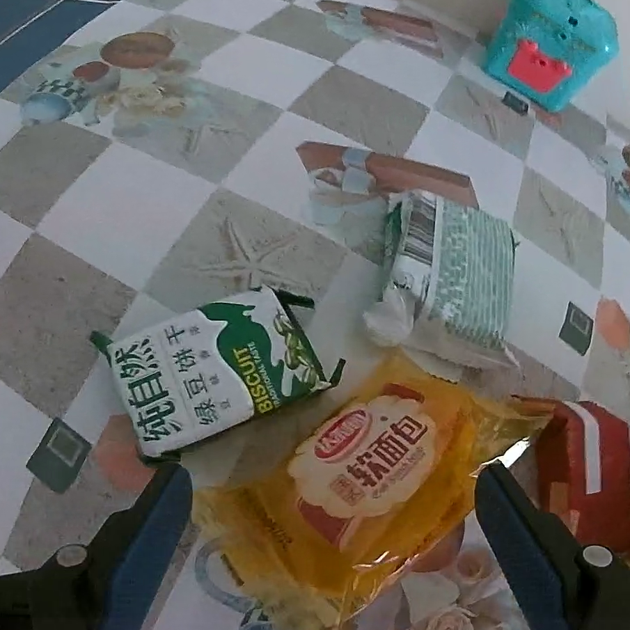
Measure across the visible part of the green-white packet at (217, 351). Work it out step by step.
True size ≈ 3.9 cm
Opposite edges: (199, 308), (247, 419)
Size in pixels = √((247 − 199)² + (419 − 308)²) = 121 px
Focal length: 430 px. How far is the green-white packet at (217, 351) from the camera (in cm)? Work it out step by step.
Distance from the camera = focal length × true size / size in pixels = 430 × 3.9 / 121 = 13.9 cm
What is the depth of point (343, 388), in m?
0.165
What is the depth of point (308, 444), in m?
0.117
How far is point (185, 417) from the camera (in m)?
0.127
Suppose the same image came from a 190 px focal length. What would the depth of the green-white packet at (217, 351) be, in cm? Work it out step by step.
Distance from the camera = focal length × true size / size in pixels = 190 × 3.9 / 121 = 6.1 cm
